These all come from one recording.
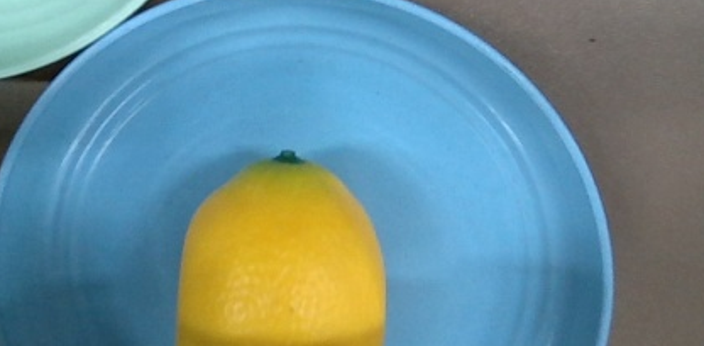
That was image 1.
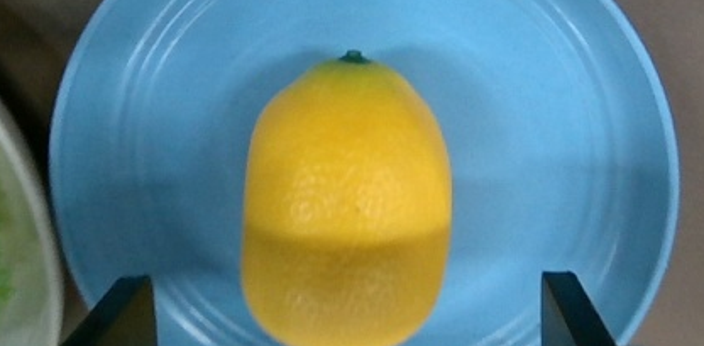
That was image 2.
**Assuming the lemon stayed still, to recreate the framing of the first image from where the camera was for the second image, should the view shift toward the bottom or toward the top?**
toward the top

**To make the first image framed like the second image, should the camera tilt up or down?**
down

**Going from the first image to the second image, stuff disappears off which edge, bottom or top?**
top

